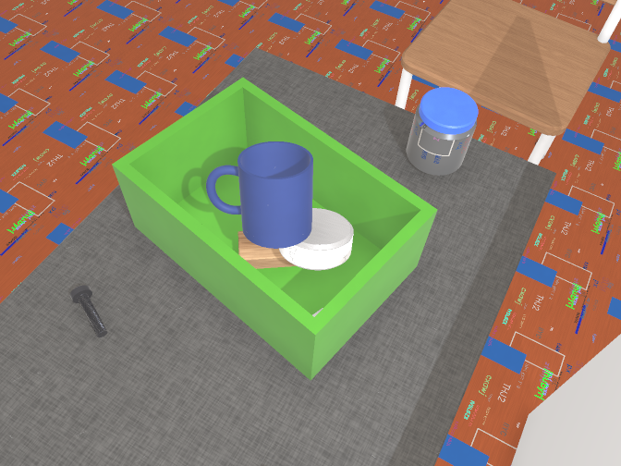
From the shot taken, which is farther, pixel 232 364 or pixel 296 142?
pixel 296 142

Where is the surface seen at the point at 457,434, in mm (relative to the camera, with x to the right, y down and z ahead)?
(354, 482, 1384)

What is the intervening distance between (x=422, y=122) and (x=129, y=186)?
1.229 ft

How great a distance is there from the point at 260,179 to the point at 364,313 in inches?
7.73

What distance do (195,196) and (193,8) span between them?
5.676 feet

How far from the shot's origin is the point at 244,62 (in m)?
0.929

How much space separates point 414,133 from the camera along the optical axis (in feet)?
2.560

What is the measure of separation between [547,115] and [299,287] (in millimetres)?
932

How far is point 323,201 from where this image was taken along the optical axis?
75.9 cm

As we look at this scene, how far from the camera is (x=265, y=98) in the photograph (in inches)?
28.10

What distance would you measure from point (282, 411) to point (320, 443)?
0.052m

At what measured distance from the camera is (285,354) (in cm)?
64.4

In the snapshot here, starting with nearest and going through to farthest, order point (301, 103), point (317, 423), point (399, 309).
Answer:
1. point (317, 423)
2. point (399, 309)
3. point (301, 103)

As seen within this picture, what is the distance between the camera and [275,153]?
64.1 centimetres

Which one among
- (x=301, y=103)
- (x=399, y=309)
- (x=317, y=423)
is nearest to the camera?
(x=317, y=423)

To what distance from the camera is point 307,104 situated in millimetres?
881

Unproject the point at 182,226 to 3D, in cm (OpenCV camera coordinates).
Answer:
(-13.3, -0.7, 61.0)

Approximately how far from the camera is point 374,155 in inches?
32.63

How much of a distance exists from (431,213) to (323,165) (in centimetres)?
15.3

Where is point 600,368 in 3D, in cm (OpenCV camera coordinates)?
(52.8, 24.7, 104.5)

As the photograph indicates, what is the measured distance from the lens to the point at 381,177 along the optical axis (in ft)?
2.135

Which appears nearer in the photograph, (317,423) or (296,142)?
(317,423)
